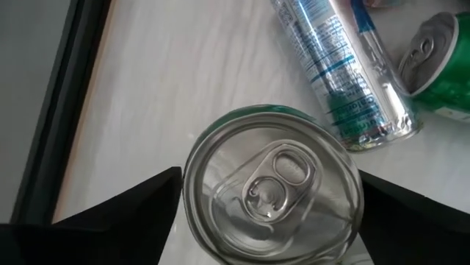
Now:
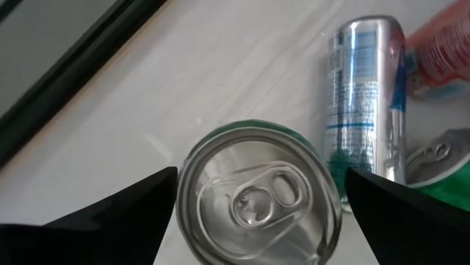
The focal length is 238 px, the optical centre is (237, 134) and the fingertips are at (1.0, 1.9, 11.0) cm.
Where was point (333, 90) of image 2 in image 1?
[299, 44]
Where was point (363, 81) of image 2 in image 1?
[323, 20]
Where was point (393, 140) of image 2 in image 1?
[378, 60]
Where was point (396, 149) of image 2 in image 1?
[385, 66]
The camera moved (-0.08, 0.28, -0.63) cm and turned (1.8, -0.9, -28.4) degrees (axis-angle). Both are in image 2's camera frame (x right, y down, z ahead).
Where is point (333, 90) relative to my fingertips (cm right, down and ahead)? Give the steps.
Match in image 1: (299, 44)
Lens distortion: small
Corrected for the turn = (299, 44) rotated by (-1.8, 0.9, 28.4) degrees = (336, 93)
Parallax in x = 336 - 333 = 3 px, too small to triangulate
Estimated depth ≈ 17.1 cm
Right of the camera = (x - centre x) · depth / focal length = (333 - 237) · 17.1 / 238 = 6.9 cm
Down from the camera = (y - centre y) · depth / focal length = (90 - 134) · 17.1 / 238 = -3.2 cm
From the fingertips = (right, down, depth) - fingertips = (6.9, -3.2, 17.1) - (1.0, 1.9, 11.0) = (5.9, -5.1, 6.1) cm
Would the fingertips close on that exact spot? no
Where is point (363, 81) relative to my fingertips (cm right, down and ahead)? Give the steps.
Match in image 1: (323, 20)
Lens distortion: small
Corrected for the turn = (323, 20) rotated by (-1.8, 0.9, 28.4) degrees = (368, 83)
Parallax in x = 368 - 363 = 5 px, too small to triangulate
Estimated depth ≈ 15.2 cm
Right of the camera ≈ 8.2 cm
Down from the camera ≈ -3.4 cm
From the fingertips = (right, down, depth) - fingertips = (8.2, -3.4, 15.2) - (1.0, 1.9, 11.0) = (7.2, -5.3, 4.2) cm
Would the fingertips close on that exact spot? no
